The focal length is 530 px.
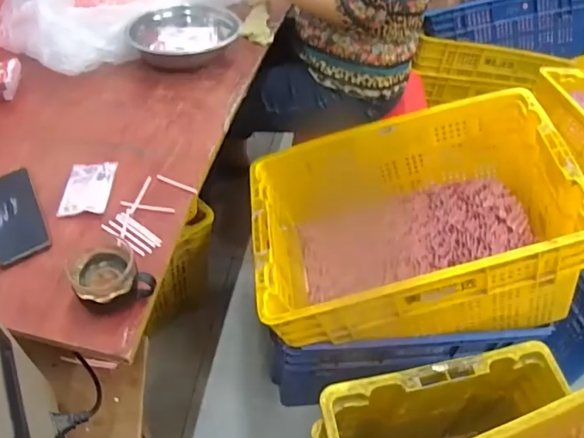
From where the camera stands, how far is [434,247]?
3.564 feet

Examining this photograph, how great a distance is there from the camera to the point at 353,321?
34.41 inches

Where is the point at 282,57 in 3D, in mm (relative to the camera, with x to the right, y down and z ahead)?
(-29, -395, 1245)

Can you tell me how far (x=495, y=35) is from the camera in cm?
154.9

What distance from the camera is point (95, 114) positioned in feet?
2.653

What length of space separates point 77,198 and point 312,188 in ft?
1.977

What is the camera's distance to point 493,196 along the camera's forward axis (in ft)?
3.656

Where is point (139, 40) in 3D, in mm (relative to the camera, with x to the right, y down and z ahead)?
(-281, -331, 900)

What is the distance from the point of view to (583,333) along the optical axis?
3.627ft

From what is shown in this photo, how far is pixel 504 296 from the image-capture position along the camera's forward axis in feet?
2.838

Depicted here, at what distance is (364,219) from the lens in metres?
1.191

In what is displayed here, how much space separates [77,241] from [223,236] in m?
0.879

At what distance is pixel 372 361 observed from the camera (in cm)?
100.4

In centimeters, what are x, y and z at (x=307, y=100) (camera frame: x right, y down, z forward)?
(2.9, -24.7, 108.1)
